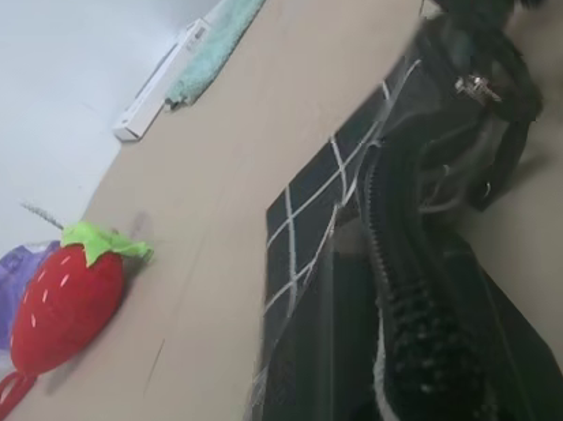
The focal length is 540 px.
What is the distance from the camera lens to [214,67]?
0.56m

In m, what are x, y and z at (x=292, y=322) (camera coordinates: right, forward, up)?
(0.001, 0.068, -0.014)

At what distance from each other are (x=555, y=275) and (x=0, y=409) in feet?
1.48

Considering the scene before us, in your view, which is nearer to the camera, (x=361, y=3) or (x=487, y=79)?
(x=487, y=79)

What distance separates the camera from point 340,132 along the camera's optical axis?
0.674 ft

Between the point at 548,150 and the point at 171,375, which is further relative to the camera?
the point at 171,375

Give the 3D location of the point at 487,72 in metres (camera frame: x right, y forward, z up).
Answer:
(0.045, 0.114, 0.031)

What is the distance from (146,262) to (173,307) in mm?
90

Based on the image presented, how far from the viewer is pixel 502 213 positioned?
5.95 inches

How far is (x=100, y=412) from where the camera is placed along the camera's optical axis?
1.010 feet

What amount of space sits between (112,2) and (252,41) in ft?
1.31

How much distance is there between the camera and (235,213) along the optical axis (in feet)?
1.03

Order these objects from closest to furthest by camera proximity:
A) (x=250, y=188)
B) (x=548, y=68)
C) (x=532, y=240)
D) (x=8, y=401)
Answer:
(x=532, y=240) → (x=548, y=68) → (x=250, y=188) → (x=8, y=401)

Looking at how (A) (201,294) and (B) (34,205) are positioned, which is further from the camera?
(B) (34,205)

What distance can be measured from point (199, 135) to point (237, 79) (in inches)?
2.41

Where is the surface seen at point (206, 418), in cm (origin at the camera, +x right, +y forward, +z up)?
(-3.0, 22.0, -8.5)

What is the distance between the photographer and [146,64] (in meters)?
0.82

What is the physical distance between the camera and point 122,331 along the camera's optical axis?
35.2 centimetres

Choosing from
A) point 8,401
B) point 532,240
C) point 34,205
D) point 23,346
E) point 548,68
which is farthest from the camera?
point 34,205

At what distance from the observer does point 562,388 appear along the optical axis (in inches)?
2.38

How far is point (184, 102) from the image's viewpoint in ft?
1.95

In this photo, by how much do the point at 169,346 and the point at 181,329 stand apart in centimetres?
1.1

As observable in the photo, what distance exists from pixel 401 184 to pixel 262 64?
0.40 m
